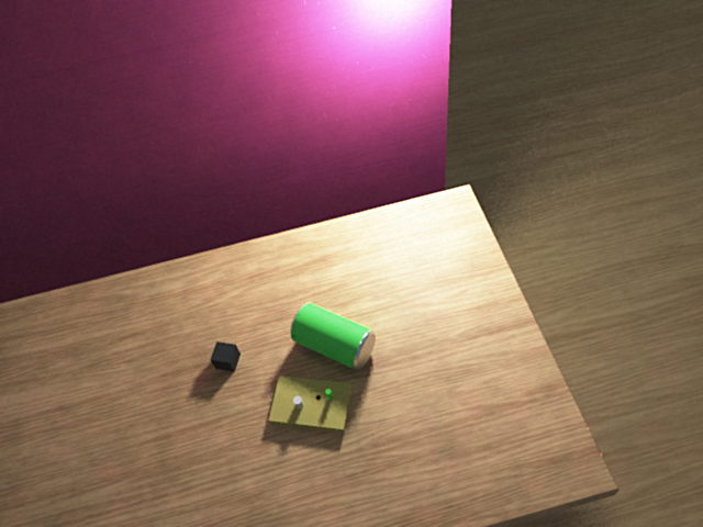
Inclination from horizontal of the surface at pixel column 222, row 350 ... 0°
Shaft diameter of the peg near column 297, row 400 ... 0.013m
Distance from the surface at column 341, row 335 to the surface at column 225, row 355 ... 0.188m
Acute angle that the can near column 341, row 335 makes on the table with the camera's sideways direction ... 29°
